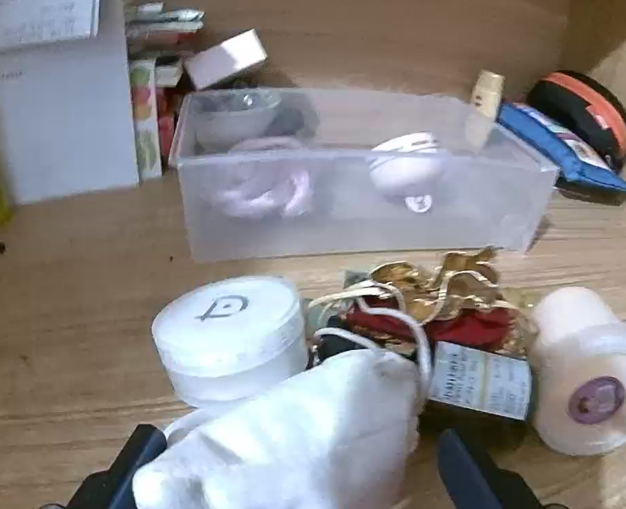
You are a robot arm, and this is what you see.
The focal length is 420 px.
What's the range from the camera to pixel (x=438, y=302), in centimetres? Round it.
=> 14
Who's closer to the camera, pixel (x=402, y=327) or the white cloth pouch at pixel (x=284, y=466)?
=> white cloth pouch at pixel (x=284, y=466)
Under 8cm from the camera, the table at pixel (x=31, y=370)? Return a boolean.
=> false
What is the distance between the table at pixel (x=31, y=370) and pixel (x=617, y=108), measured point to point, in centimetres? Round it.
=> 59
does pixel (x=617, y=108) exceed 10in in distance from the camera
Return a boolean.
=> true
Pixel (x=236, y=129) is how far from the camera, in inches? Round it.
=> 14
